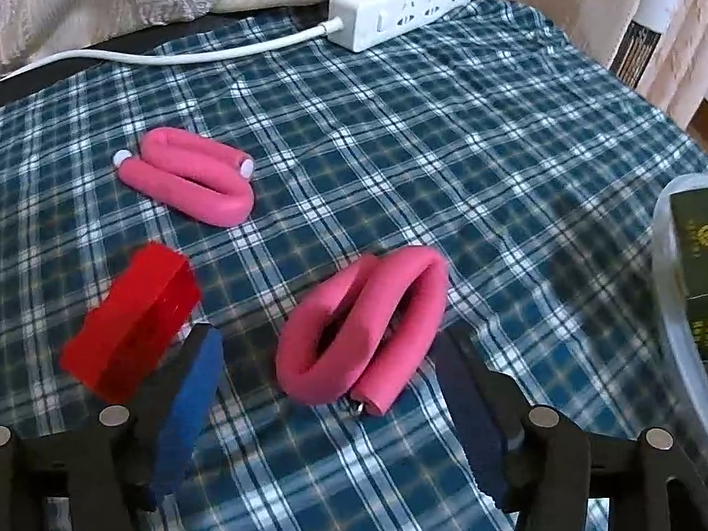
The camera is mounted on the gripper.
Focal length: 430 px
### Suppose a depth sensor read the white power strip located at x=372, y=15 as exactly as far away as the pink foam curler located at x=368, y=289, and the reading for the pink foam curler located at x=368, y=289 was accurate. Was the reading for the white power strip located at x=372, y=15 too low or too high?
Too low.

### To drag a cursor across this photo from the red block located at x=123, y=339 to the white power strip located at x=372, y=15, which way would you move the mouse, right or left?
Right.

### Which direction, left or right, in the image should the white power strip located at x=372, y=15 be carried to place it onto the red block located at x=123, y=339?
Left.

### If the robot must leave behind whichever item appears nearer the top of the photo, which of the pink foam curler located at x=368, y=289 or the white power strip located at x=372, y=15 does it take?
The pink foam curler.

